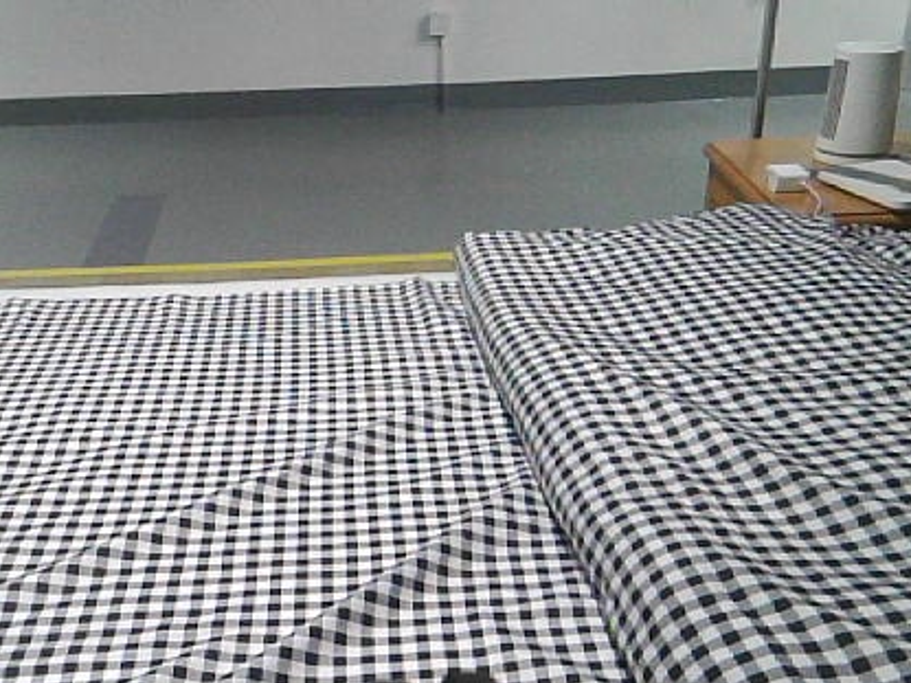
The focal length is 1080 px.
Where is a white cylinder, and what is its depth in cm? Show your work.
Position in the image: (865, 77)
Edges: (829, 97), (897, 106)
Size in the image = √((897 - 829)² + (106 - 97)²) = 69 px
Actual size ≈ 11.5 cm
Depth = focal length × actual size / size in the image = 1080 × 11.5 / 69 = 180.0 cm
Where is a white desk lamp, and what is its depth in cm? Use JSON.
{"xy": [901, 185], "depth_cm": 177.1}
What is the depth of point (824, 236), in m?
1.31
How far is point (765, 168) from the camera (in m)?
1.94
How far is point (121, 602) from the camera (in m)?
0.88
